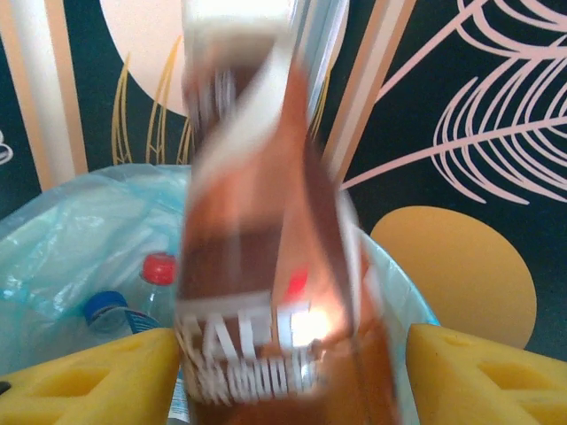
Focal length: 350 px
- tcp to the red cap at pixel (x=158, y=270) along the approach axis, how far
- 16.7 cm
- fingertips to the coffee bottle at pixel (x=282, y=332), full move in tool frame pls
- 0.2 cm to the left, 1.7 cm up and 1.2 cm back
- Which direction, left or right, aligns the end effector with the red cap at pixel (x=158, y=270)?
- Left
